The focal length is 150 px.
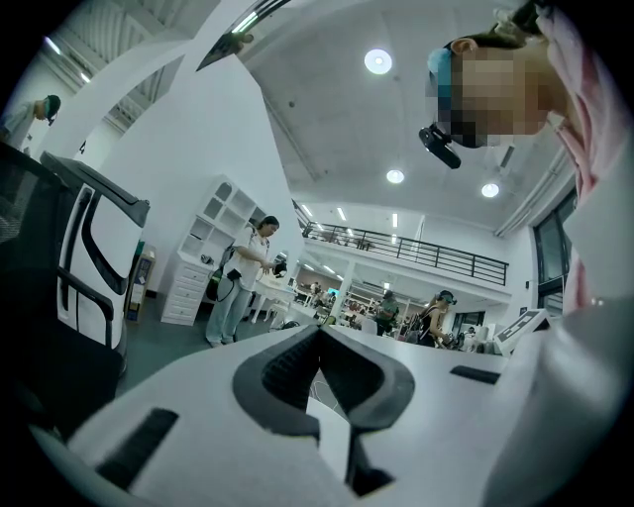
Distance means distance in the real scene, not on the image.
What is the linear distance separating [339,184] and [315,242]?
2.892m

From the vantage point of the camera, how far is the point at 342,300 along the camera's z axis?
4.620m

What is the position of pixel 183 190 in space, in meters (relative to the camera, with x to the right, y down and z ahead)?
(-1.640, -0.759, 1.405)

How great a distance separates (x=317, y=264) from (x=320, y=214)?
112.32 inches

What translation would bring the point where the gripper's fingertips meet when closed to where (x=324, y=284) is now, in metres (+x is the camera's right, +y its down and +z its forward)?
(0.352, 1.431, 6.496)

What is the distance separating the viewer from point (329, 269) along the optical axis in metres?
6.664

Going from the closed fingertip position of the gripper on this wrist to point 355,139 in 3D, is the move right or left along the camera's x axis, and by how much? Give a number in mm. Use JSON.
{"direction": "right", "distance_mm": 1361}

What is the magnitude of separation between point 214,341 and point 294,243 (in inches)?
103.71

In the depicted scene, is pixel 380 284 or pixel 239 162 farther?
pixel 380 284

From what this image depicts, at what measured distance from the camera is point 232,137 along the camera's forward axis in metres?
1.692

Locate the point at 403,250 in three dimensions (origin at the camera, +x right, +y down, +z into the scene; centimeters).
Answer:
(303.5, -6.2, 475.9)

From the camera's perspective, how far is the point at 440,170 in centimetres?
387.1

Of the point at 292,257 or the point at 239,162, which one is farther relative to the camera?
the point at 292,257

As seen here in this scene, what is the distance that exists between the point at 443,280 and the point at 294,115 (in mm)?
7466

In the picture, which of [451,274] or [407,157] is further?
[407,157]

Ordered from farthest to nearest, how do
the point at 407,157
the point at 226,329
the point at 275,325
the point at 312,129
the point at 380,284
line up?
the point at 380,284, the point at 312,129, the point at 407,157, the point at 275,325, the point at 226,329

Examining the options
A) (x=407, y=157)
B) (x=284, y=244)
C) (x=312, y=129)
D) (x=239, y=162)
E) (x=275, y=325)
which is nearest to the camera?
(x=239, y=162)

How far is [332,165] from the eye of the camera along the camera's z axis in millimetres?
5901

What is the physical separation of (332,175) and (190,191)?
6.071 metres

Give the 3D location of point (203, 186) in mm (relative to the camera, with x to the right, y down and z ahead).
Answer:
(-1491, -864, 1603)

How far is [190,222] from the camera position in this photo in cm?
147.6

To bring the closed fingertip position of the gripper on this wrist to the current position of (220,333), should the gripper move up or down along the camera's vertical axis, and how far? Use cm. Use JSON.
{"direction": "down", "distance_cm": 83.8}

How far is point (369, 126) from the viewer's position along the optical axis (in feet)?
12.476

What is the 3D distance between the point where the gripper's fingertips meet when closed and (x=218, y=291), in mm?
1610

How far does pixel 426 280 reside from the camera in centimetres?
378.9

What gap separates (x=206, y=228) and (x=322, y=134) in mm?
5406

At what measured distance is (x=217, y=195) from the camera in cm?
166.7
